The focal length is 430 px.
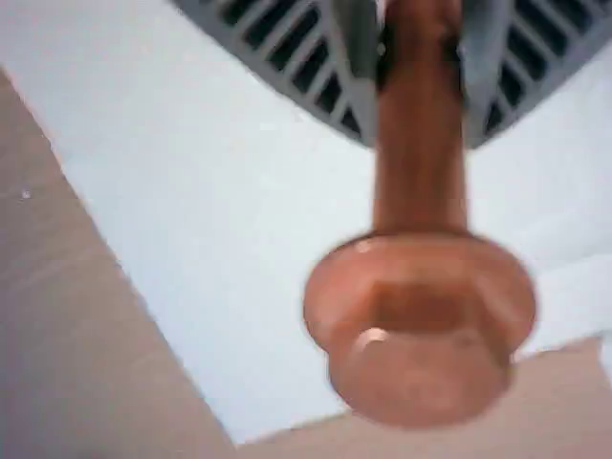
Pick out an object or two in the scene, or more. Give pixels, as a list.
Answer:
- copper bolt (421, 316)

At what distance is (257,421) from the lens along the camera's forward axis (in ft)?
0.953
